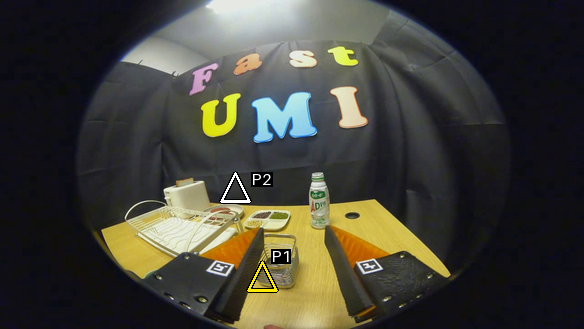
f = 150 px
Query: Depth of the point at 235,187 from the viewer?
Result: About 0.812 meters
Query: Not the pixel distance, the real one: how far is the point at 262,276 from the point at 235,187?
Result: About 0.701 meters
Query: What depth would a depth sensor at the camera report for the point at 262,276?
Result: About 0.181 meters
